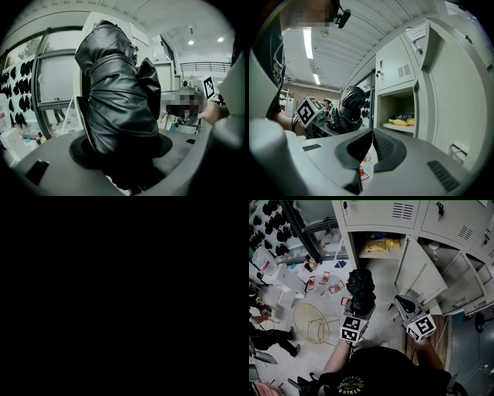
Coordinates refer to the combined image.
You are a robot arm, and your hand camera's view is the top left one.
Input: Check if pixel (x=167, y=68) is closer to camera than pixel (x=120, y=80). True or false?
Output: false
Input: What distance is there between pixel (x=77, y=85) and pixel (x=120, y=80), in m?
Output: Just about 0.236m.
Input: what depth is pixel (x=161, y=63) at
Give it in m.
Output: I'd say 0.215m.
Input: Tell which is farther away: pixel (x=77, y=85) or pixel (x=123, y=80).
Output: Pixel (x=77, y=85) is deeper.
Input: Using depth, how far is pixel (x=167, y=68) from pixel (x=123, y=80), in m?
Output: About 0.254m apart.
